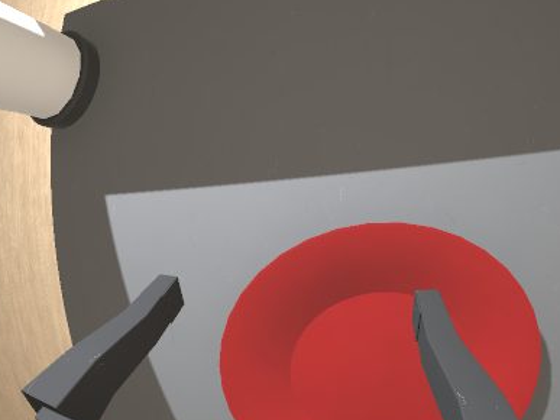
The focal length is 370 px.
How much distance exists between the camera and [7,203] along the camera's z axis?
1141 millimetres

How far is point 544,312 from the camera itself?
0.712 feet

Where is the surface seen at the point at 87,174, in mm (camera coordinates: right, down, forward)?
(-169, -25, 294)

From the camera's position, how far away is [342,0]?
240mm

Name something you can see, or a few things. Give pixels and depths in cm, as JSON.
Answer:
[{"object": "plate", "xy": [358, 352], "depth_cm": 24.5}]

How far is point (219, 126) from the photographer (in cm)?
26.4

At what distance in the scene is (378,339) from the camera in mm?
242

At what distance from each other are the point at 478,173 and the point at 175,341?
0.858 feet

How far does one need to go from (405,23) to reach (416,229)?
148 mm

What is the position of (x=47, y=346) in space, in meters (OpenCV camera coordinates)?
(-0.866, 0.520, 1.126)

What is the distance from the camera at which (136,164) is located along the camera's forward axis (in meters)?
0.282

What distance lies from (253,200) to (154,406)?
0.211 metres

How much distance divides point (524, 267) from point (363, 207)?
0.413 ft

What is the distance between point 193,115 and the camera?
26.9 centimetres

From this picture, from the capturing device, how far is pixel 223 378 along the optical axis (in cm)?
25.4
